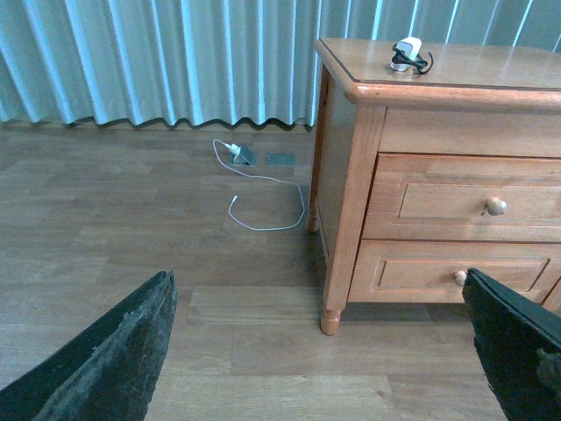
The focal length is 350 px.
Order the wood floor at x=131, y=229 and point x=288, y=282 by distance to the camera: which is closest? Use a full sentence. Of the wood floor at x=131, y=229 and point x=288, y=282, nearest the camera position is point x=288, y=282.
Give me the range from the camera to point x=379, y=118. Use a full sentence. As far as I can tell, point x=379, y=118 is 44.3cm from the camera.
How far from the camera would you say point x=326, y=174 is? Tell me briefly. The z-distance from the camera to point x=326, y=174 is 71.9cm.
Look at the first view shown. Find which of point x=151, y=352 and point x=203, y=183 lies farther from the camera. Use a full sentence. Between point x=151, y=352 and point x=203, y=183, the one lying at greater depth is point x=203, y=183.
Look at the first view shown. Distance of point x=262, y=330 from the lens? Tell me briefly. Point x=262, y=330 is at a depth of 72.8cm.
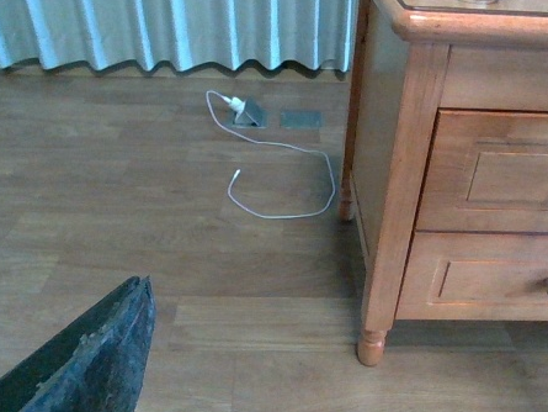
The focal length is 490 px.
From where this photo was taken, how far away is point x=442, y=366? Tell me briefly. The depth at point x=442, y=366 is 71.3cm.
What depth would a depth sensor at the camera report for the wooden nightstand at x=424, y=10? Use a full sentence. From the viewpoint of this photo, the wooden nightstand at x=424, y=10 is 40.6cm away.
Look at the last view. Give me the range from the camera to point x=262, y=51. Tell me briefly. The estimated depth of point x=262, y=51 from the camera is 163.3cm.
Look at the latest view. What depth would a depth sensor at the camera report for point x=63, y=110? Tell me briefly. The z-distance from the camera to point x=63, y=110 is 144.6cm.
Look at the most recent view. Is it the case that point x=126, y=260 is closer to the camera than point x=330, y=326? no
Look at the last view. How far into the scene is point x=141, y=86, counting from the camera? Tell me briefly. The estimated depth of point x=141, y=86 from the camera is 159.7cm.
